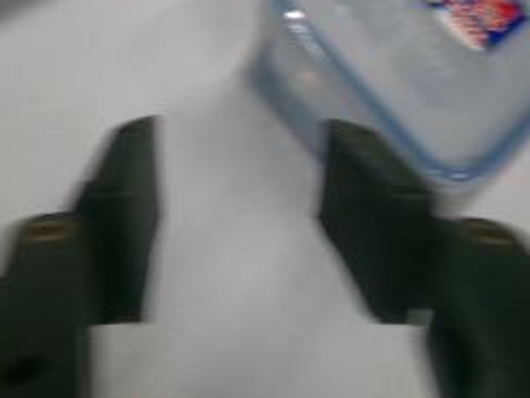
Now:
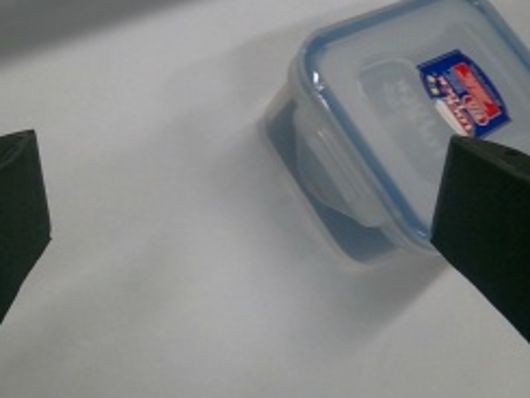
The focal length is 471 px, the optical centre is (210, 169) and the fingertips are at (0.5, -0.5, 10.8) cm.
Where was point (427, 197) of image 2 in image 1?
[439, 128]
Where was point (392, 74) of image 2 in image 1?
out of view
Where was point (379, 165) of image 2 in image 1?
[380, 100]
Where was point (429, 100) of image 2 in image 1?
[427, 12]
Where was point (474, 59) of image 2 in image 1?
out of view
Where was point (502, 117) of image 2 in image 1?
[522, 18]
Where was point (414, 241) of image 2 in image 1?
[428, 181]
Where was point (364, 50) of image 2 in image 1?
out of view
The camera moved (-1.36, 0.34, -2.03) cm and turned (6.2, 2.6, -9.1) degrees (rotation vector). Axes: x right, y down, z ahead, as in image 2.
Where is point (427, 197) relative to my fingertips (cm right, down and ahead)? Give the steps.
Match in image 1: (439, 128)
Lens distortion: small
Corrected for the turn = (439, 128) rotated by (-6.2, -2.6, 9.1) degrees = (413, 213)
Shift in y = 213 - 197 = 16 px
Pixels from centre = 213 - 169 = 44 px
Depth = (focal length * move down - pixels from centre * move ahead) / shift = (471 * 0.34 - 44 * (-2.03)) / 16 = (160.14 - (-89.32)) / 16 = 249.46 / 16 = 15.6 cm
Right of the camera = (x - centre x) * depth / focal length = (427 - 210) * 15.6 / 471 = 7.2 cm
Down from the camera = (y - centre y) * depth / focal length = (197 - 169) * 15.6 / 471 = 0.9 cm
Offset = (right, down, depth) - fingertips = (7.2, 0.9, 15.6) - (0.5, -0.5, 10.8) = (6.7, 1.4, 4.8) cm
Would closing now pinch that exact spot? no
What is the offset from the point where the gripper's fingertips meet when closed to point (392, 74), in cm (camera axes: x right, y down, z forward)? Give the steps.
Match in image 1: out of view, so can't triangulate
Estimated depth: about 17.6 cm
Right of the camera = (x - centre x) * depth / focal length = (392 - 210) * 17.6 / 471 = 6.8 cm
Down from the camera = (y - centre y) * depth / focal length = (74 - 169) * 17.6 / 471 = -3.5 cm
Offset = (right, down, depth) - fingertips = (6.8, -3.5, 17.6) - (0.5, -0.5, 10.8) = (6.3, -3.0, 6.8) cm
Would closing now pinch that exact spot? no
